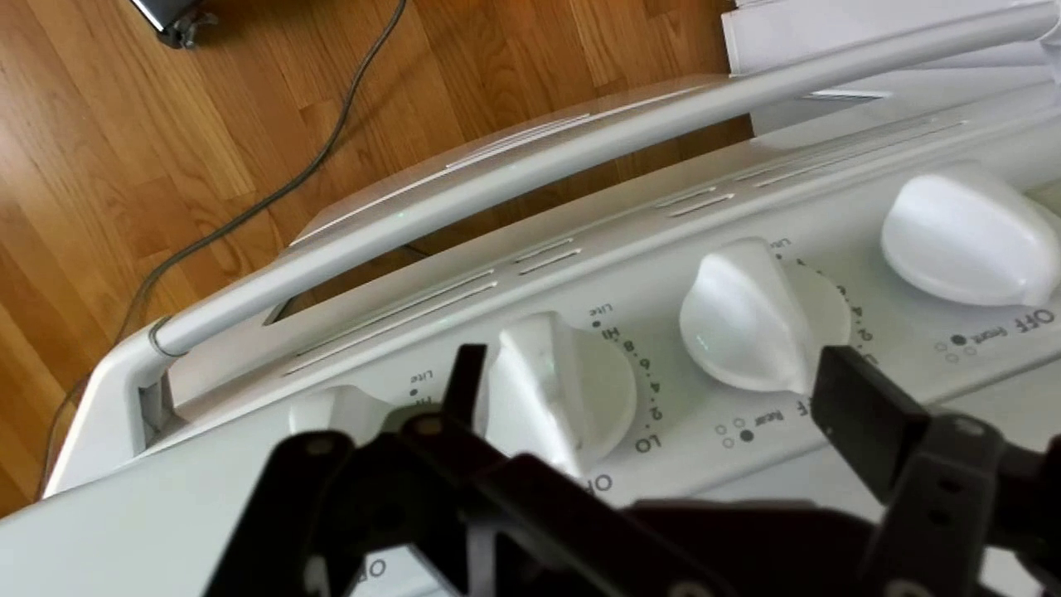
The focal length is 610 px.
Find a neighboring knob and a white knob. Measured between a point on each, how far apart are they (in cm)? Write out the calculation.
Neighboring knob: pixel (764, 309), depth ≈ 17.7 cm
White knob: pixel (966, 237), depth ≈ 18.5 cm
Offset across the image ≈ 6.8 cm
Depth offset = 18.5 - 17.7 = 0.8 cm
Straight-line distance = √(offset across the image² + depth offset²) = √(6.8² + 0.8²) = 6.8 cm
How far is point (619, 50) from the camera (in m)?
1.01
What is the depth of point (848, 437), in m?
0.14
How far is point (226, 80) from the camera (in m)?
0.95
